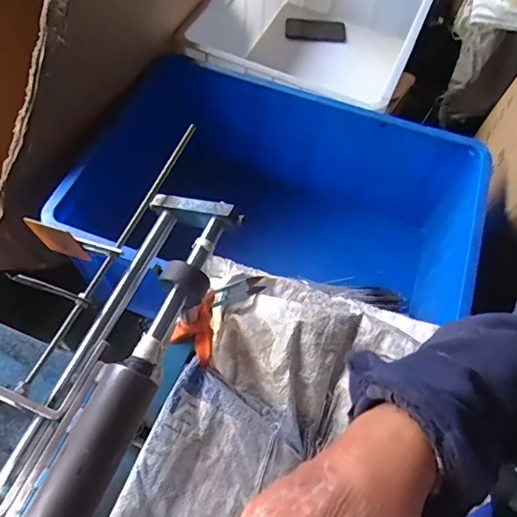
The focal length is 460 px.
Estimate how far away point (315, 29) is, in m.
1.27
